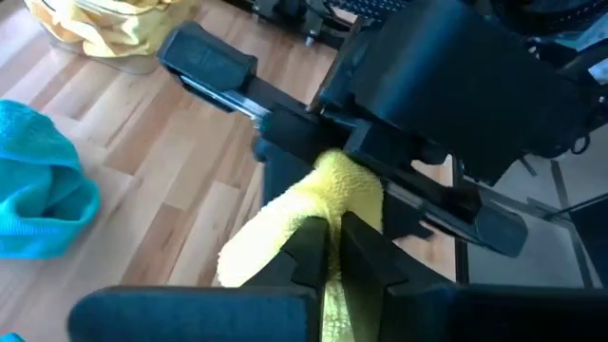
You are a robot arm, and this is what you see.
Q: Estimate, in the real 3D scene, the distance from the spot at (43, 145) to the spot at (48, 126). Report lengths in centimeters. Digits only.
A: 2.7
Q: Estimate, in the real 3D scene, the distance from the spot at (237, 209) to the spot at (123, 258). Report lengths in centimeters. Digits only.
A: 13.4
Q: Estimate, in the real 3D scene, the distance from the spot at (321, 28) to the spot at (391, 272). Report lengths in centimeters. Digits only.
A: 58.9
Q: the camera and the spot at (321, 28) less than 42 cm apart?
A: no
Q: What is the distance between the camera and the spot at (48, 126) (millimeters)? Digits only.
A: 312
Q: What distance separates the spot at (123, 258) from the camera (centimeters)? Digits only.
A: 32.5
